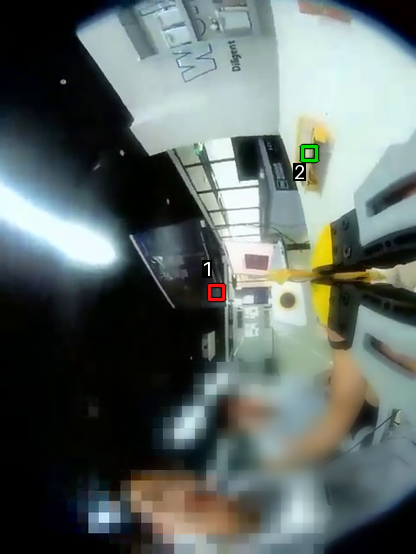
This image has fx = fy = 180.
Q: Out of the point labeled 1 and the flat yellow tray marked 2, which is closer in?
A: The flat yellow tray marked 2.
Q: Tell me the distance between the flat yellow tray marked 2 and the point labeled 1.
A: 0.79 m.
